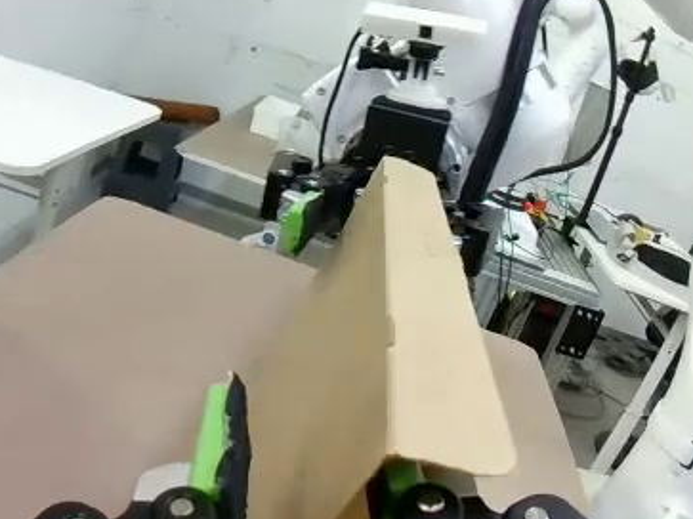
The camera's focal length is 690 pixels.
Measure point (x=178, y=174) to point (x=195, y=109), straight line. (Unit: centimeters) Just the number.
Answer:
31.4
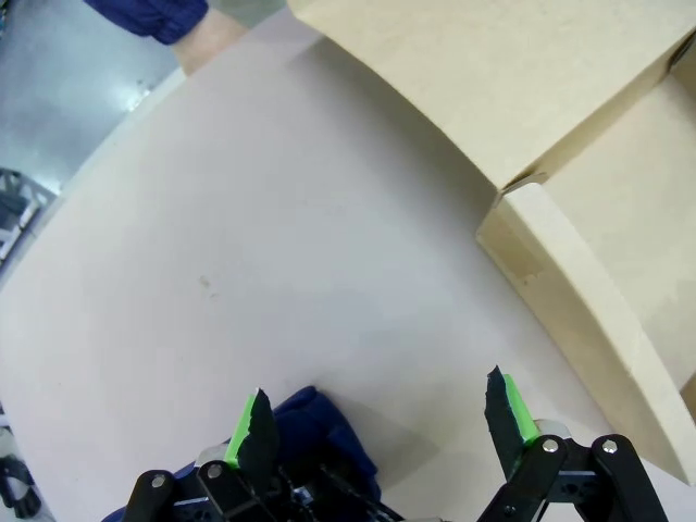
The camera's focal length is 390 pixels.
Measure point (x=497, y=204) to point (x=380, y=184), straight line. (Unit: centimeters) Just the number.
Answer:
10.2
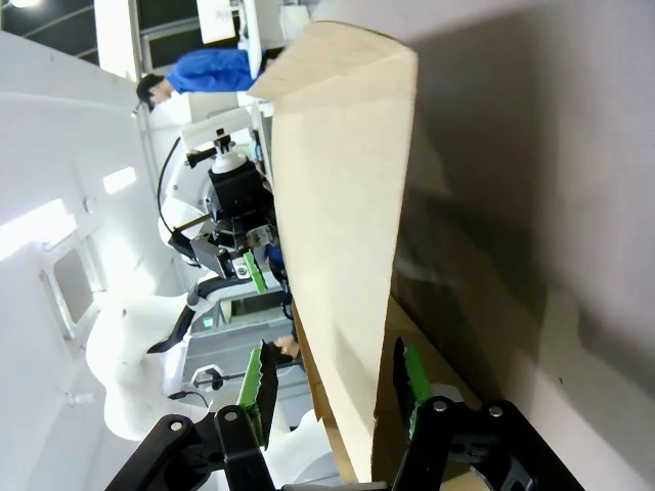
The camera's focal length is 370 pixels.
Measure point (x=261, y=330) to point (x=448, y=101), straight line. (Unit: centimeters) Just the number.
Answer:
529.1
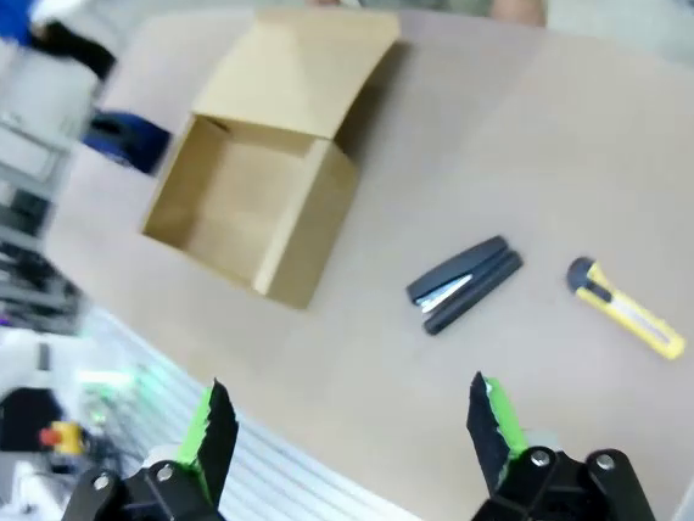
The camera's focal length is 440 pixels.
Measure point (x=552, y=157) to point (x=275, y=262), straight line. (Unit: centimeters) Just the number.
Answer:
31.6
